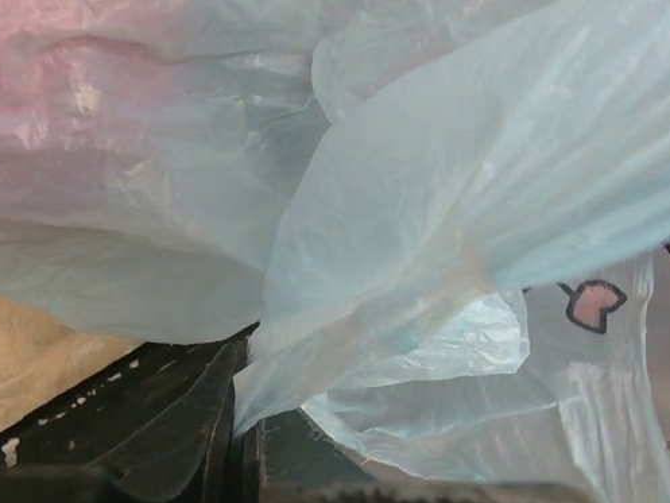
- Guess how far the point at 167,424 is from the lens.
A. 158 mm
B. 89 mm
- B
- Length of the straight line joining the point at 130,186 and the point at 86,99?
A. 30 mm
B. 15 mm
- A
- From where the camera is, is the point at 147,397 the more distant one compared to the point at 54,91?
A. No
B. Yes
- B
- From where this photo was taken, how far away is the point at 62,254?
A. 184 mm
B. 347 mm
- A
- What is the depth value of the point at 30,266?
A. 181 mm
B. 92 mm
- A
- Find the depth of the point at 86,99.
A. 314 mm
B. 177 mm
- B
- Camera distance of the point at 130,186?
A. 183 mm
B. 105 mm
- A
